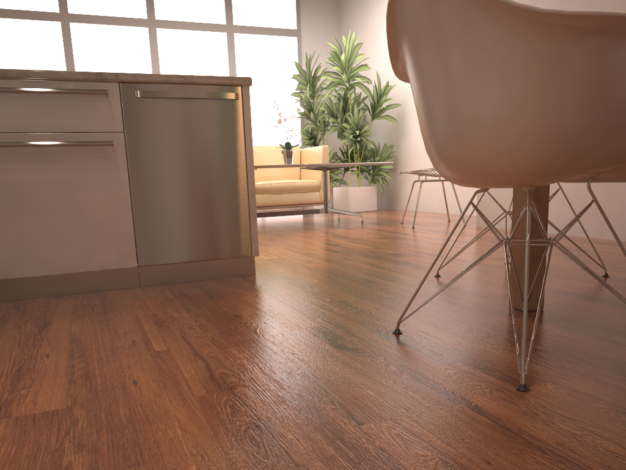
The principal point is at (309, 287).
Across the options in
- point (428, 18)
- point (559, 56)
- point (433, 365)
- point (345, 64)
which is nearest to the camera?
point (559, 56)

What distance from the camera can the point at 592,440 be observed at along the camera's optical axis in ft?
2.97

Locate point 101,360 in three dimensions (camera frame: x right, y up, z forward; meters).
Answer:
(-0.55, -0.19, 1.42)

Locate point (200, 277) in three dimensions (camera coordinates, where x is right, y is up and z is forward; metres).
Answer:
(-0.50, 0.05, 2.50)

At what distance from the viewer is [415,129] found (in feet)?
20.8

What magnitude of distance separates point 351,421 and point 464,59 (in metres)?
0.77

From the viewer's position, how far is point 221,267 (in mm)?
2531

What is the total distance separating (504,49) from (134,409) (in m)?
1.03

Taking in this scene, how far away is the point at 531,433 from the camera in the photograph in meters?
0.94

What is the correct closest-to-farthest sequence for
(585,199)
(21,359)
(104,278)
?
(21,359), (104,278), (585,199)

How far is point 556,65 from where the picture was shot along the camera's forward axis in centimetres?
103

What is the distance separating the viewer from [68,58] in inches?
259

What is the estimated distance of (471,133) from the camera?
3.84ft

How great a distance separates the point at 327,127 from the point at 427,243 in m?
4.28

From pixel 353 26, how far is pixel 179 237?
6158 millimetres

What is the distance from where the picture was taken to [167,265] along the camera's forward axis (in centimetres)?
243

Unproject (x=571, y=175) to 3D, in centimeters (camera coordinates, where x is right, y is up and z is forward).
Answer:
(58, 25, 119)

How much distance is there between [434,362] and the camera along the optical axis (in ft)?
4.29

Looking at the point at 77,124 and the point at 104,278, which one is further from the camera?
the point at 104,278

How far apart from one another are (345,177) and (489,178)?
709 cm

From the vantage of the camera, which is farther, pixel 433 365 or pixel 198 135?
pixel 198 135

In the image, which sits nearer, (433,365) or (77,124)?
(433,365)

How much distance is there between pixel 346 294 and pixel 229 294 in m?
0.47
